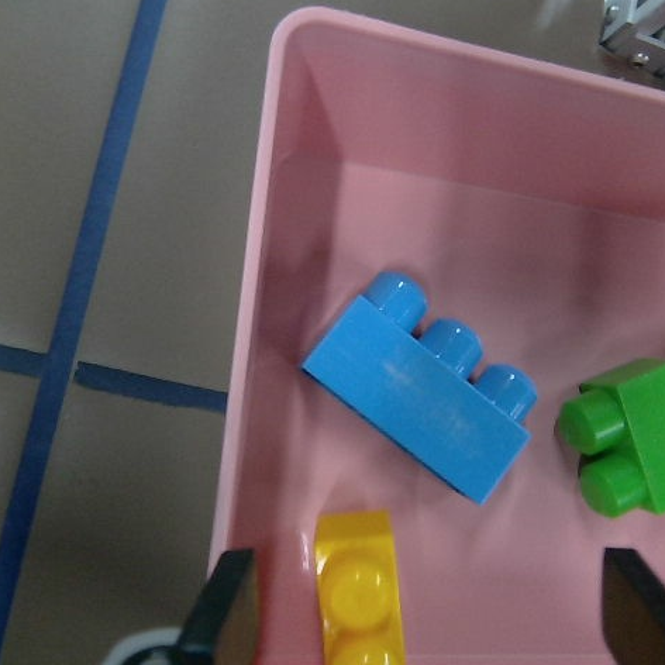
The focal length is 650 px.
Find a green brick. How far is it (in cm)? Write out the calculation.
Location: (637, 429)
Endpoints: (613, 370), (660, 511)
Apparent size = √((660 - 613)² + (511 - 370)²) = 149 px
Real size ≈ 6.6 cm
Depth = focal length · real size / apparent size = 650 · 6.6 / 149 = 28.8 cm
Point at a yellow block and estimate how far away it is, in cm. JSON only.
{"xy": [355, 541], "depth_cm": 25.1}
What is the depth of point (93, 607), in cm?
26.7
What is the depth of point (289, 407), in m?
0.284
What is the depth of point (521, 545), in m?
0.310
